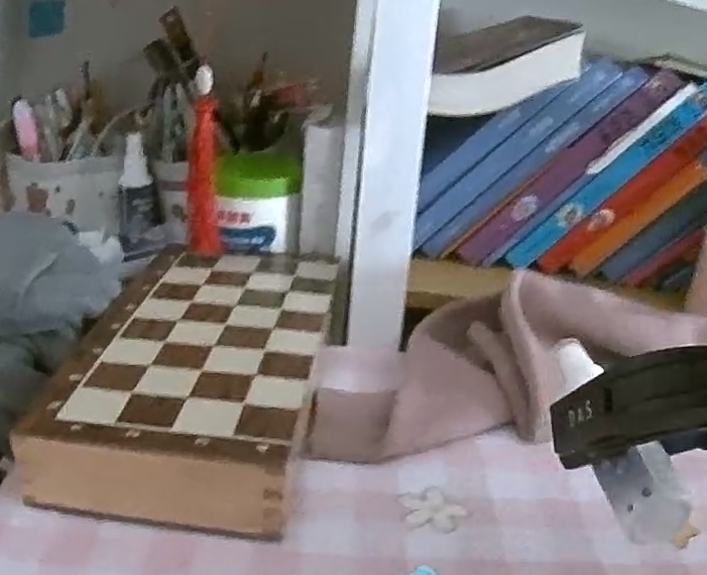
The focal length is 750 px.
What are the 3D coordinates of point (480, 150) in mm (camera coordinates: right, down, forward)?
(103, -115, 614)

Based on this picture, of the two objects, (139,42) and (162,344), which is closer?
(162,344)

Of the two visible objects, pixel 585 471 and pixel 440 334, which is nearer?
pixel 585 471

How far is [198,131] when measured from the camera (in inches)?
21.55

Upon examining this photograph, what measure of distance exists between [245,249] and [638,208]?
0.334 metres

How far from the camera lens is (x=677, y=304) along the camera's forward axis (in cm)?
62.4

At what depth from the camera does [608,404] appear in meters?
0.237

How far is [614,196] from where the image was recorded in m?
0.615

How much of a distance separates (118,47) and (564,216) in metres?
0.506

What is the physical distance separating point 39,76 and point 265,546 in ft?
2.131

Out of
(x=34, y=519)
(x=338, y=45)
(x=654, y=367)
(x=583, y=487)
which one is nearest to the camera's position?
(x=654, y=367)

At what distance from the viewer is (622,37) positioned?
746 mm

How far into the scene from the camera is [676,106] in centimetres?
58.4

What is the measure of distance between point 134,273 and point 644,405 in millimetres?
475

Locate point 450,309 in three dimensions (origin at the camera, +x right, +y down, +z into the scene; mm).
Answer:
(73, 16, 567)

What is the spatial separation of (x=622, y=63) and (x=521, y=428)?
33.5 cm

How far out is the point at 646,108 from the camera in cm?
59.0

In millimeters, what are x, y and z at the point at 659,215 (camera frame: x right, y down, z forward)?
(261, -69, 615)

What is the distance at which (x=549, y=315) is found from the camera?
1.667 feet

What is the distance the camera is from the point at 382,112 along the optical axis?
1.685 ft

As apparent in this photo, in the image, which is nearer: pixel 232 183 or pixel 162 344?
pixel 162 344

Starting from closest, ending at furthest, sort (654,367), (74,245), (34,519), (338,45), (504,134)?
(654,367) < (34,519) < (74,245) < (504,134) < (338,45)

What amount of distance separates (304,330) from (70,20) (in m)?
0.529
